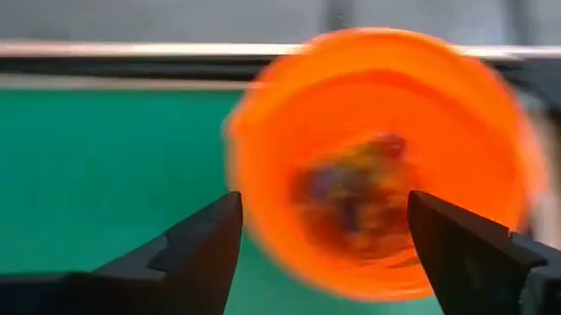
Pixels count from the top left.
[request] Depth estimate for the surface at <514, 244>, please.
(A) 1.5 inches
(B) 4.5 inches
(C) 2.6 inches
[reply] C
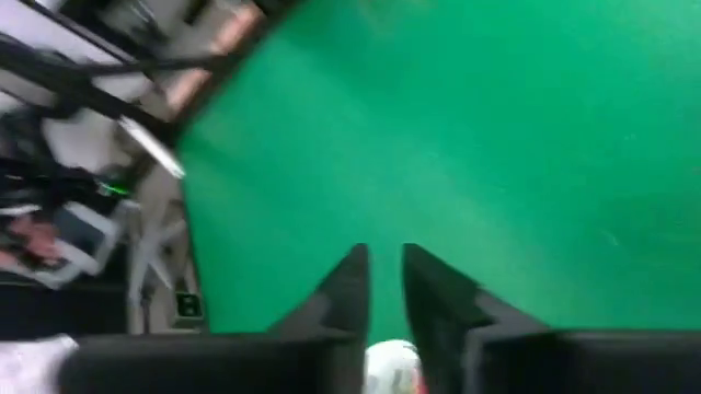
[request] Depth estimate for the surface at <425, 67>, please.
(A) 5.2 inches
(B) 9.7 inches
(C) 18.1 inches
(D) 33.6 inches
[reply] C
